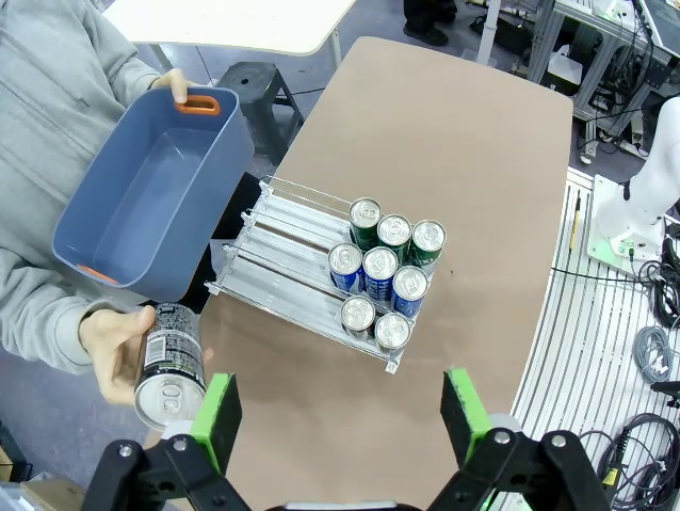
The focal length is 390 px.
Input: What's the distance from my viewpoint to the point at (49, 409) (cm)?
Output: The point at (49, 409) sits about 150.2 cm away.
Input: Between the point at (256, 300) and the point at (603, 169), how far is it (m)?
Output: Looks like 1.933 m.
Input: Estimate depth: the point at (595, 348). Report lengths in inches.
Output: Somewhere near 28.5 in.
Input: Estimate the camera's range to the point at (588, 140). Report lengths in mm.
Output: Roughly 1682 mm from the viewpoint.
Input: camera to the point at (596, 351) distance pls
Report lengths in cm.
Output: Roughly 72.2 cm from the viewpoint.
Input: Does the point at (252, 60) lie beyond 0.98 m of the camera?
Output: yes
